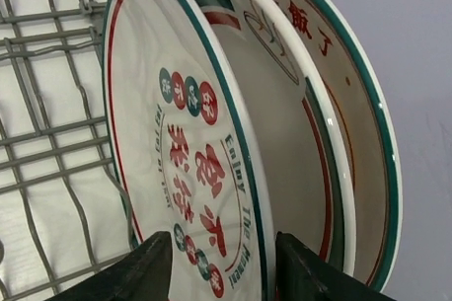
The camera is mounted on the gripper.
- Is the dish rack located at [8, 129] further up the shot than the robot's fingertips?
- Yes.
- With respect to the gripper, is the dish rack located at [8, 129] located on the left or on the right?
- The dish rack located at [8, 129] lies to the gripper's left.
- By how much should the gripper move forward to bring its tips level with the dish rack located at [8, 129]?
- For the fingertips to be even with the dish rack located at [8, 129], the arm must advance 4.7 in.
